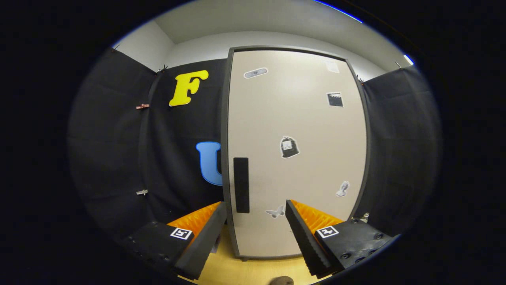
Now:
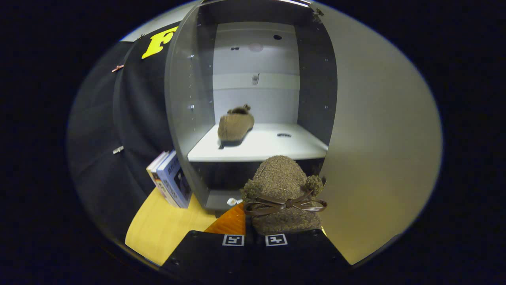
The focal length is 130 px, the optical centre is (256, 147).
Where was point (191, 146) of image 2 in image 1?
hidden
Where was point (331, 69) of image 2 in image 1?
hidden
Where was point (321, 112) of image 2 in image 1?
hidden
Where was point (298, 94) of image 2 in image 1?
hidden
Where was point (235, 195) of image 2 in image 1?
hidden
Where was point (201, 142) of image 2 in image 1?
hidden
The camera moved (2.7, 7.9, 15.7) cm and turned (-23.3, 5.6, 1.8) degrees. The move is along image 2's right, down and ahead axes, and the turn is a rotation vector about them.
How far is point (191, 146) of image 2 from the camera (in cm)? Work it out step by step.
Match in image 1: hidden, so can't triangulate
Depth ~ 29.1 cm
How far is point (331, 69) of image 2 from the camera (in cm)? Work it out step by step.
Match in image 1: hidden, so can't triangulate
Depth ~ 22.4 cm
